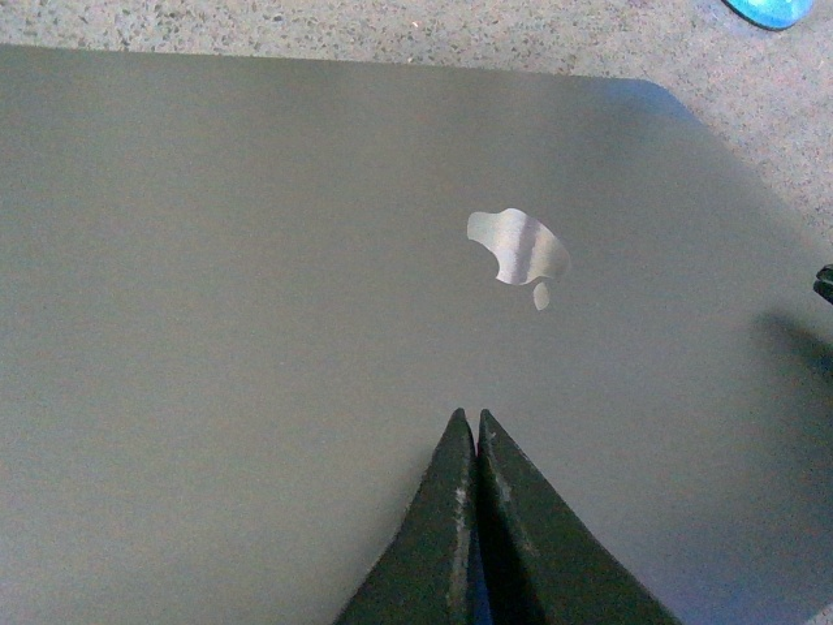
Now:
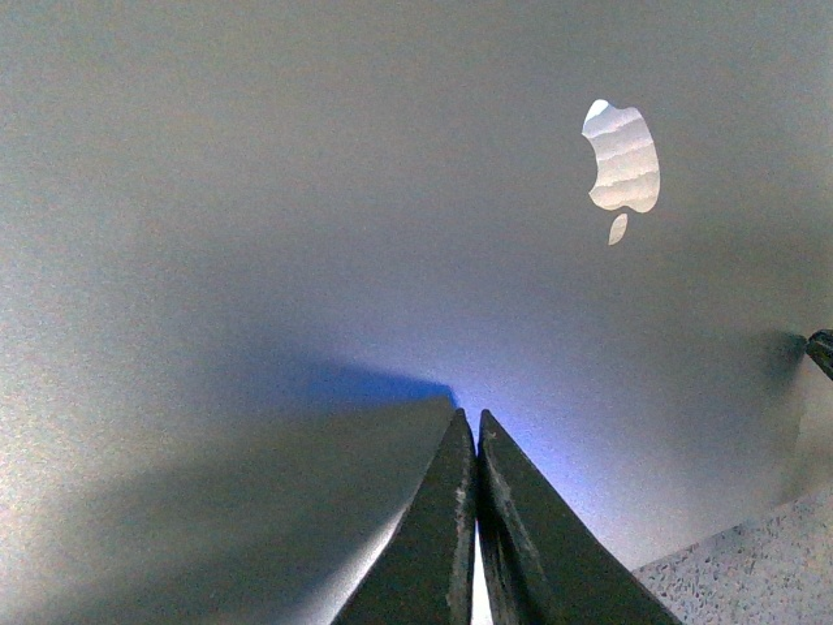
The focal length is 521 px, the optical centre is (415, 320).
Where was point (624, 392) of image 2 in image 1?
hidden
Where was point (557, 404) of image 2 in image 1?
hidden
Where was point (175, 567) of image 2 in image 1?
out of view
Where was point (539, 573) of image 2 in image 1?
on the gripper
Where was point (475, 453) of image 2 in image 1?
on the gripper
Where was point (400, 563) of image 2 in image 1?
on the gripper
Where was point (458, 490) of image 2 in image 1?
on the gripper
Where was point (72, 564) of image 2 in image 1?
out of view
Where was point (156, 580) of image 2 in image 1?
out of view
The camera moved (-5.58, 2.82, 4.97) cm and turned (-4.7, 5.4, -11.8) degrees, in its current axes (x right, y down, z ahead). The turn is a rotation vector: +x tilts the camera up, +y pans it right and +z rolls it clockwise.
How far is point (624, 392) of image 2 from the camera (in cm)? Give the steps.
Same point in image 1: hidden, so can't triangulate
Estimated depth ≈ 13.4 cm
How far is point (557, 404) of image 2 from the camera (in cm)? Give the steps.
Same point in image 1: hidden, so can't triangulate
Estimated depth ≈ 12.2 cm
